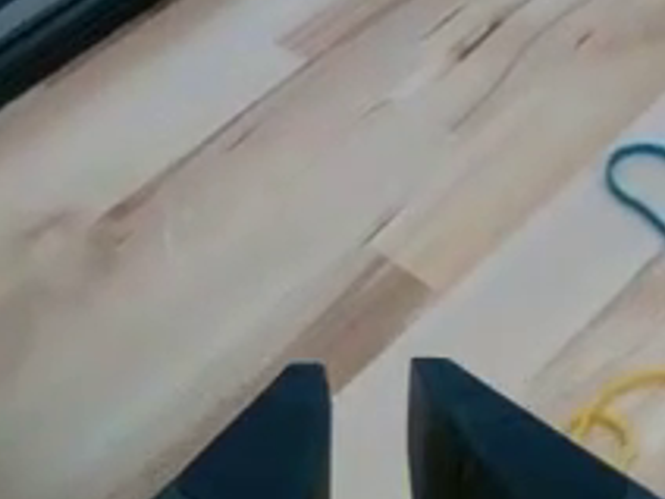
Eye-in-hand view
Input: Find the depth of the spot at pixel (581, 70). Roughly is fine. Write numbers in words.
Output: Seventeen inches.
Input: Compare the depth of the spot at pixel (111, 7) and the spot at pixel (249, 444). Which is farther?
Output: The spot at pixel (111, 7).
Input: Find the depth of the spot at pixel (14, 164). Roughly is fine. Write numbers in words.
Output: Seventeen inches.
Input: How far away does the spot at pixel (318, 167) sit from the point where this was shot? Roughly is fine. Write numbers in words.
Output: Sixteen inches.
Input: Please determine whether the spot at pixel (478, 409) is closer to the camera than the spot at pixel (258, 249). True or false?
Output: True.
